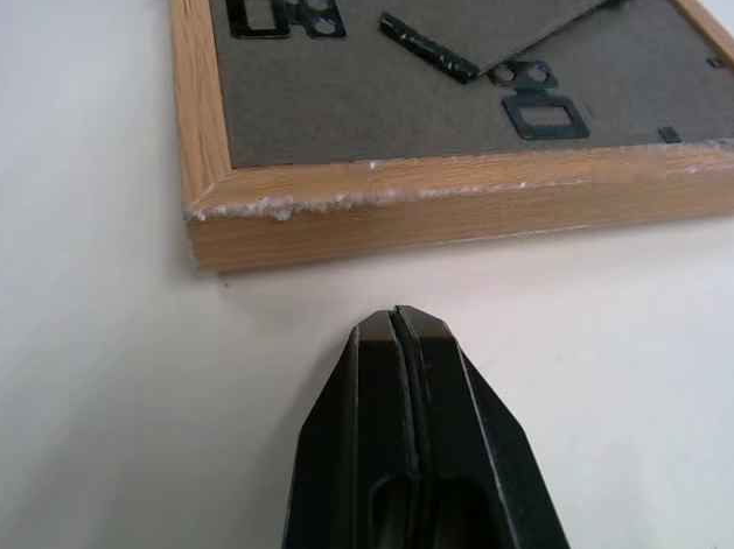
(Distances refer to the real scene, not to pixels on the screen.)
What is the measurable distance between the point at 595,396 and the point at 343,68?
4.04 inches

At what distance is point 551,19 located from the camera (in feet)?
0.476

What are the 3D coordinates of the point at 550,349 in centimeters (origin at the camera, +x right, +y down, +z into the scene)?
(4.4, 1.8, 11.2)

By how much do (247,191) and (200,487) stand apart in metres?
0.058

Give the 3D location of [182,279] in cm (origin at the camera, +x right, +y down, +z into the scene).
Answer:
(-4.2, 0.1, 10.5)

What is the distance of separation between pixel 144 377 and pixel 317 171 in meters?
0.056

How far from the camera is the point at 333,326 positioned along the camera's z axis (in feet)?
0.344

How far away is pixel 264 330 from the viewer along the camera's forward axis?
0.102 metres

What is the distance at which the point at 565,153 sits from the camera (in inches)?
4.50

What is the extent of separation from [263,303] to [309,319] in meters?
0.011

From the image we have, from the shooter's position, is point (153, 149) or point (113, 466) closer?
point (113, 466)

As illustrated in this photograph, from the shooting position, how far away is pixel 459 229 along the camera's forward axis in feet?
0.364

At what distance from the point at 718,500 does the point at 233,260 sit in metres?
0.116

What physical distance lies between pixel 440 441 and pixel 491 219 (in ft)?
0.216

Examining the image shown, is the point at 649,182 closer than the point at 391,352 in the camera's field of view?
No

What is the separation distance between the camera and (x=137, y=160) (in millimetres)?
120

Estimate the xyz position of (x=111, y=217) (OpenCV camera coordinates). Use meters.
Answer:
(-0.062, -0.014, 0.110)

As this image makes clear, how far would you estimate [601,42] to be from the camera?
0.482 ft

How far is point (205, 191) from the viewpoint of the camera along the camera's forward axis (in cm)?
8.9

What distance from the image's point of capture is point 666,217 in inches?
5.32

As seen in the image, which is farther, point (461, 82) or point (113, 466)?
point (461, 82)
